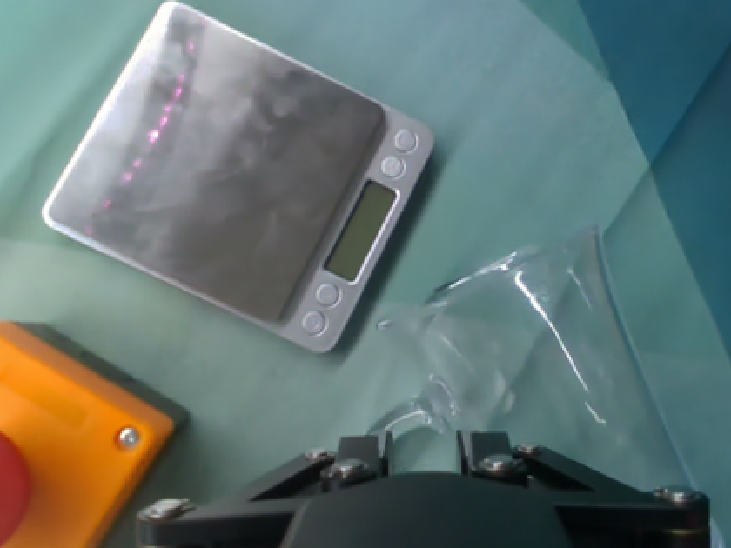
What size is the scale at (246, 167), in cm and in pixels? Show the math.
Actual size ≈ 12.3 cm
Opposite edges: (102, 108), (382, 248)
Apparent size = √((382 − 102)² + (248 − 108)²) = 313 px
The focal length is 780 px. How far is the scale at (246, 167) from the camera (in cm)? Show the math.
Depth = focal length × actual size ÷ apparent size = 780 × 12.3 ÷ 313 = 30.7 cm
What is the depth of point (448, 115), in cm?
34.4
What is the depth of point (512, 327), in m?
0.33
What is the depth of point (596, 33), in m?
0.36
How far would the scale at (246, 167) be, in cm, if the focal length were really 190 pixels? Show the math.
Depth = focal length × actual size ÷ apparent size = 190 × 12.3 ÷ 313 = 7.5 cm
